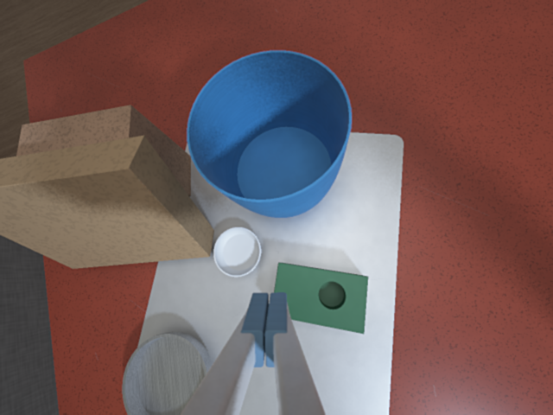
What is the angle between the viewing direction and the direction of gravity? Approximately 16°
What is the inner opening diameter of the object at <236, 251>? Approximately 4.8 cm
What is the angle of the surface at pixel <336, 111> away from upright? Approximately 1°
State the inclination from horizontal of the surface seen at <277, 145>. Approximately 0°
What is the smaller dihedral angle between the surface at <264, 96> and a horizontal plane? Approximately 87°
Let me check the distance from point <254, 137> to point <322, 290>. Approximately 18.2 cm
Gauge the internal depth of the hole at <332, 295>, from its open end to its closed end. Approximately 1.8 cm
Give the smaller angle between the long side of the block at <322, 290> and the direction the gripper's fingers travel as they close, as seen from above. Approximately 9°
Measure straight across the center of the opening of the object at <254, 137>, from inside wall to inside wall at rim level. Approximately 11.9 cm
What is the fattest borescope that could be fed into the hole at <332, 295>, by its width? Approximately 2.4 cm
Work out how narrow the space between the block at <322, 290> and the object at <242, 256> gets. Approximately 2.1 cm
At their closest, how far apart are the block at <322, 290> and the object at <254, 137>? Approximately 4.2 cm
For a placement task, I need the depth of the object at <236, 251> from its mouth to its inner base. Approximately 1.1 cm
